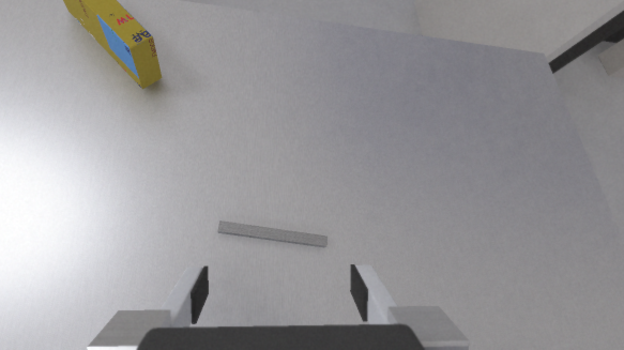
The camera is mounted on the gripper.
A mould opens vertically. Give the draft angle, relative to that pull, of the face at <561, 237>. 90°
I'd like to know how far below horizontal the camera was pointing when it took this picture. 64°
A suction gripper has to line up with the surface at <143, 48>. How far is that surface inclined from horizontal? 89°
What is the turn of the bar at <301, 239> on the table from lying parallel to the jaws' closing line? 7°
